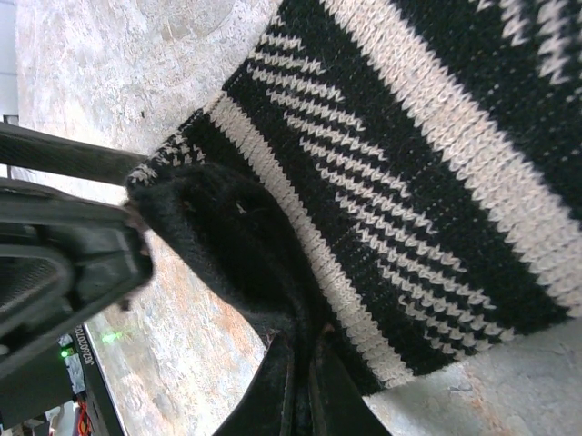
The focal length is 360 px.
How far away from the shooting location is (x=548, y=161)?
4.9 cm

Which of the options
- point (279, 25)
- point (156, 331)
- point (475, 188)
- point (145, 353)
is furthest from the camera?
point (145, 353)

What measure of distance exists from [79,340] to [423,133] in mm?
361

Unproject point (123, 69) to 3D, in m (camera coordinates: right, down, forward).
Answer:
(-0.083, -0.072, 0.171)

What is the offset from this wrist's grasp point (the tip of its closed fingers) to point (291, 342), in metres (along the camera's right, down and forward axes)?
(-0.003, -0.005, -0.010)

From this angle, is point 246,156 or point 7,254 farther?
point 246,156

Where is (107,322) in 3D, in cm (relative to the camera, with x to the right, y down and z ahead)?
(-14.1, 7.9, 26.6)

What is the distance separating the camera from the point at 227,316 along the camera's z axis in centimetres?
13.7

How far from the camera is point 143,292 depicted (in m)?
0.199

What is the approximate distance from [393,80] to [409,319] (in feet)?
0.148

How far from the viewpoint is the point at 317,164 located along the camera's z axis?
0.079 meters

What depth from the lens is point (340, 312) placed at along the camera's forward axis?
8.1cm

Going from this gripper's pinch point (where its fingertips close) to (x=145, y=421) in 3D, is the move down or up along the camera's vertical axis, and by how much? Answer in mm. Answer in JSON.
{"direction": "down", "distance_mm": 103}

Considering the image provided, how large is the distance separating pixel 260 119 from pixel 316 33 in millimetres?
25

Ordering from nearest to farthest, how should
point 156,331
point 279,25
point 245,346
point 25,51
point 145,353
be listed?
point 279,25 < point 245,346 < point 156,331 < point 145,353 < point 25,51

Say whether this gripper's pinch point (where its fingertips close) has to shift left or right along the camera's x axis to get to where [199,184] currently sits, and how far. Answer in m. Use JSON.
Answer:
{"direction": "left", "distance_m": 0.025}

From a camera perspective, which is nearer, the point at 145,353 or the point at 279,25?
the point at 279,25

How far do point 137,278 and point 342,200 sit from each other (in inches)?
1.72

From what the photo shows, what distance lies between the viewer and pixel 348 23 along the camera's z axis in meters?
0.068

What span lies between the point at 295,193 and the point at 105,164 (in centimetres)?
6.0

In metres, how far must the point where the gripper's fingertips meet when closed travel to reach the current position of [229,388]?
0.068

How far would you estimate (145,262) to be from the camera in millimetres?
68

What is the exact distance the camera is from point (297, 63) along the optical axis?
0.257 ft

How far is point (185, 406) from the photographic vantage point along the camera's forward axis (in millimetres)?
183

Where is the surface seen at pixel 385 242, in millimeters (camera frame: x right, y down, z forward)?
(18, 5, 70)

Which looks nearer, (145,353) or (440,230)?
(440,230)

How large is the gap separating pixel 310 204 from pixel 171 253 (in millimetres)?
104
